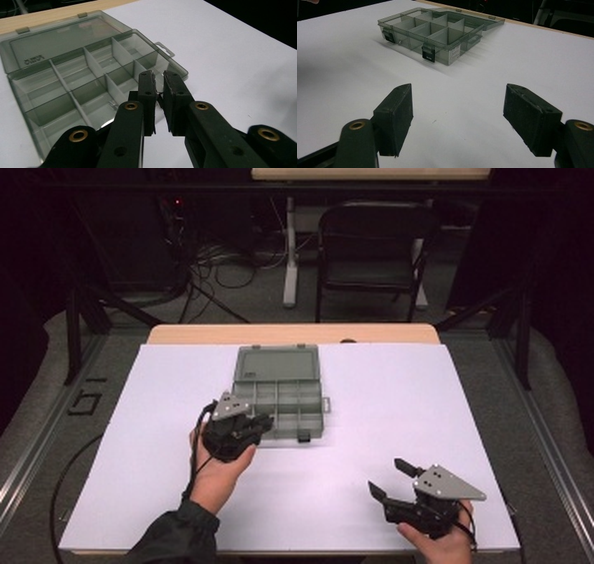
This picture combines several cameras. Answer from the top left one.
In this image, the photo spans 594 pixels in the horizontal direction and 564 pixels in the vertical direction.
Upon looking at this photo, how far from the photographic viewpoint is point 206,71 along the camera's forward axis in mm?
287

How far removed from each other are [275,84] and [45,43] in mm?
430

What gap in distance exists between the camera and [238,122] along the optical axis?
0.748 feet

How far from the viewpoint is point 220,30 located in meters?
0.386

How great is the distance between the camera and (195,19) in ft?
1.325

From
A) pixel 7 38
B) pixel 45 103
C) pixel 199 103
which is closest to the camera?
pixel 199 103

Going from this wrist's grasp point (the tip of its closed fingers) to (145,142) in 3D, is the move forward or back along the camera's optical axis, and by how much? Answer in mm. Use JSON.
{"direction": "forward", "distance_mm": 80}

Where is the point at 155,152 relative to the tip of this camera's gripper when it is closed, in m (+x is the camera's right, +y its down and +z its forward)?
(-0.002, 0.082, 0.074)

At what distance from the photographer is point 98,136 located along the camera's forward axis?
66mm

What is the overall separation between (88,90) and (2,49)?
0.179 m

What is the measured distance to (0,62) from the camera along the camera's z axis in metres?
0.242

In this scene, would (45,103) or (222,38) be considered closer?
(45,103)

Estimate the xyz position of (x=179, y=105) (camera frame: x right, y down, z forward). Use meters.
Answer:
(0.017, 0.012, 0.082)

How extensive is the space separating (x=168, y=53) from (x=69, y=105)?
0.547 feet

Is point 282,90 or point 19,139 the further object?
point 282,90

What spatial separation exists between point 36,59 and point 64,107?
4.23 inches

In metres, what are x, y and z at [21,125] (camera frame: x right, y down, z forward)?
(-0.156, 0.051, 0.186)

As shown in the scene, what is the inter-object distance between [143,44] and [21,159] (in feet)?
0.738

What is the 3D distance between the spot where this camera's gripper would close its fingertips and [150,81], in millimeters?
15

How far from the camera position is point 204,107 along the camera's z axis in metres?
0.075

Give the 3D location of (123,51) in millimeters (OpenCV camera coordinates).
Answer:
(-39, -51, 236)

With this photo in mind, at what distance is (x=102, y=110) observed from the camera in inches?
8.28

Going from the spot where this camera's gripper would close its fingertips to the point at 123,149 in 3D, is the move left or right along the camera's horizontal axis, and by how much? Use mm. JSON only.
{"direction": "left", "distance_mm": 18}

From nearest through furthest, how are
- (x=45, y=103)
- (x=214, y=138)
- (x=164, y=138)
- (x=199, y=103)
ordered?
(x=214, y=138) < (x=199, y=103) < (x=45, y=103) < (x=164, y=138)

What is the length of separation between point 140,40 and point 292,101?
0.956 ft

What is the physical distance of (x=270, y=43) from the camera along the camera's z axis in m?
0.378

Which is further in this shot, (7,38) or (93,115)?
(7,38)
